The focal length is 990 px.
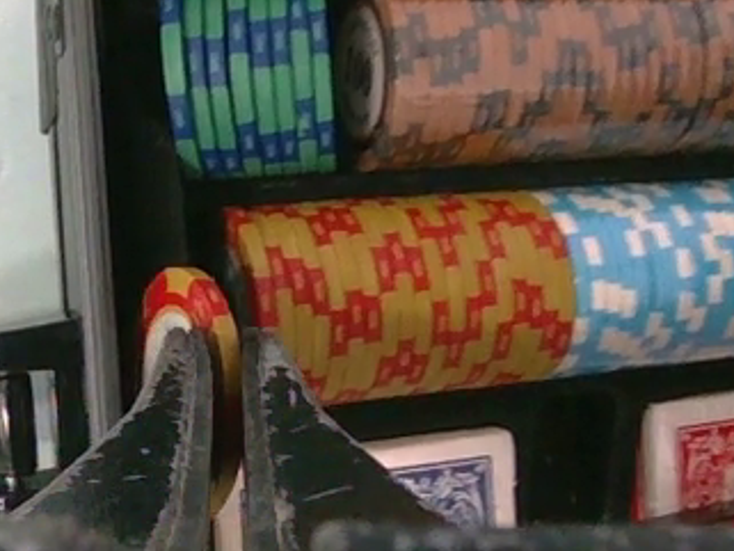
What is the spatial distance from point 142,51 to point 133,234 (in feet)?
0.104

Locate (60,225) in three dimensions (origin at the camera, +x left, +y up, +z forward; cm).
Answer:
(5.8, 0.9, 18.0)

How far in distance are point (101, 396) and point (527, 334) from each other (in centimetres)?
8.2

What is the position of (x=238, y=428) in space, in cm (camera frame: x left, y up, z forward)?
(1.4, -1.6, 10.2)

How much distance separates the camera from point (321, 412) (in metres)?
0.108

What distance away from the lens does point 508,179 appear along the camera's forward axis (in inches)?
8.41

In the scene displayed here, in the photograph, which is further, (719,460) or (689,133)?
(719,460)

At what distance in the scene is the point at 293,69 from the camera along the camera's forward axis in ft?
0.569

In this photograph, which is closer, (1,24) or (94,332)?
(94,332)

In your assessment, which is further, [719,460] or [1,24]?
[719,460]

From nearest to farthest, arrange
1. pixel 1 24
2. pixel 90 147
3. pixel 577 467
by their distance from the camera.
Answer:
1. pixel 90 147
2. pixel 1 24
3. pixel 577 467

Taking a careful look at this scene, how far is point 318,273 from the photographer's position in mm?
176

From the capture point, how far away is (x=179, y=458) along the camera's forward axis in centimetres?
9.3

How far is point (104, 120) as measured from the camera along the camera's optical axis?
16.1cm

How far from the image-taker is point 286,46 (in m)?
0.172

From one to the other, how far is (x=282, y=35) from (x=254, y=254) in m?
0.039

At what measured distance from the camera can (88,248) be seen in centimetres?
15.6

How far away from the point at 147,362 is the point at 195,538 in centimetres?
8.3

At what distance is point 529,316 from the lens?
192 mm

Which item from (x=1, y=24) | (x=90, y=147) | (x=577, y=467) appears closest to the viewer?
(x=90, y=147)

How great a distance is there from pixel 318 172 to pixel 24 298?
6.8 centimetres

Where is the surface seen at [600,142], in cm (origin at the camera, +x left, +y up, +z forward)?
(-4.6, 2.7, 20.7)
